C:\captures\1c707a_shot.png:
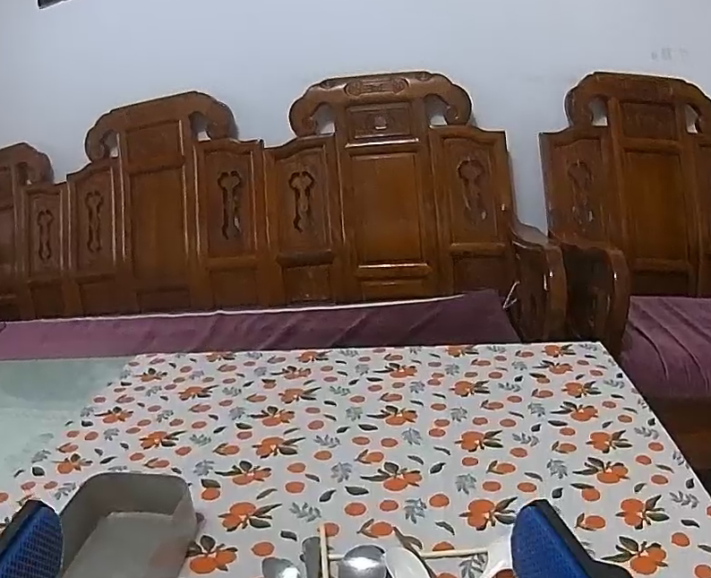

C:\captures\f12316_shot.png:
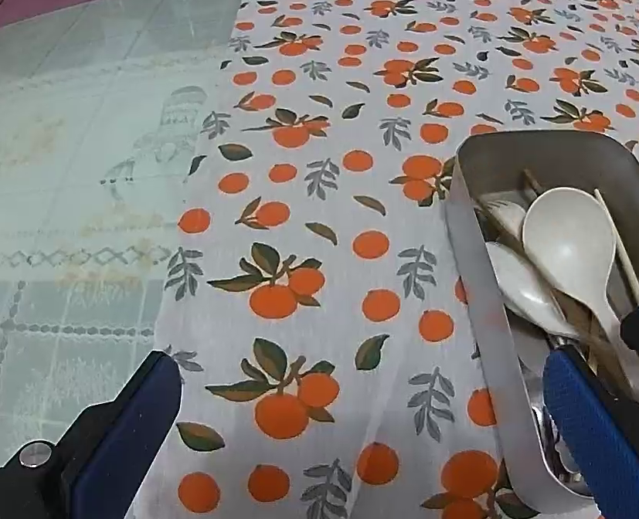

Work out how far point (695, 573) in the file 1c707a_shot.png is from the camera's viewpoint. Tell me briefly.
Somewhere near 38.6 cm.
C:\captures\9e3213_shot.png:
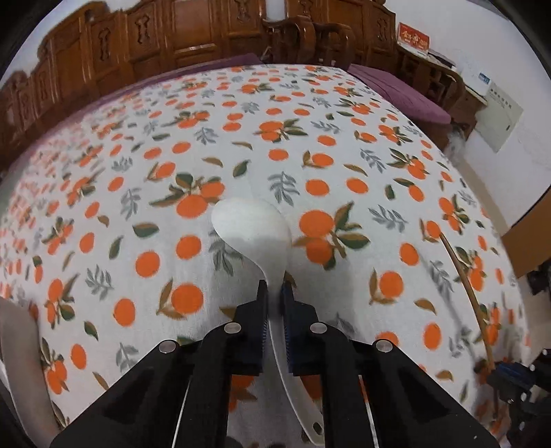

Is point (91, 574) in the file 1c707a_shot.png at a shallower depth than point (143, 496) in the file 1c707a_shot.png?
Yes.
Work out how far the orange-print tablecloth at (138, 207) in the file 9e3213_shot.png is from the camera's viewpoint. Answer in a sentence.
I'd say 15.8 cm.
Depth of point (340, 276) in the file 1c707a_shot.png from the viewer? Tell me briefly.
About 157.8 cm from the camera.
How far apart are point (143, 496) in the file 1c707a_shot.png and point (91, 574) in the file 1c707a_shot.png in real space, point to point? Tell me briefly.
Close to 10.8 cm.
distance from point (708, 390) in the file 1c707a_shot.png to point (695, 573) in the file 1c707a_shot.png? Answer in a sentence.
It's about 66.4 cm.
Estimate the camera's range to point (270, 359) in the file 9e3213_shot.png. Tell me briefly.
Roughly 11.0 cm.
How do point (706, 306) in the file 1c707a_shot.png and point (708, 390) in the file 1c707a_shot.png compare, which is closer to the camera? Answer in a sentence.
Point (708, 390) in the file 1c707a_shot.png is closer to the camera.
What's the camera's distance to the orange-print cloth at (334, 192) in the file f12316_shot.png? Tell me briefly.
Somewhere near 31.6 cm.
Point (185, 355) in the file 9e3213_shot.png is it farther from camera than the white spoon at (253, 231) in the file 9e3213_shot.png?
No.
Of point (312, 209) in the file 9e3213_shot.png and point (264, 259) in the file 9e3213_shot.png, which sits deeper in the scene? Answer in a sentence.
I think point (312, 209) in the file 9e3213_shot.png.
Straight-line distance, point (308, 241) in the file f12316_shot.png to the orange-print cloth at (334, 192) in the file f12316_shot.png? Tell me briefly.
About 4.3 cm.
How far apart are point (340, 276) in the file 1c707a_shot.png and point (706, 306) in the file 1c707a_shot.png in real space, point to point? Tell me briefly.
Looks like 105.5 cm.
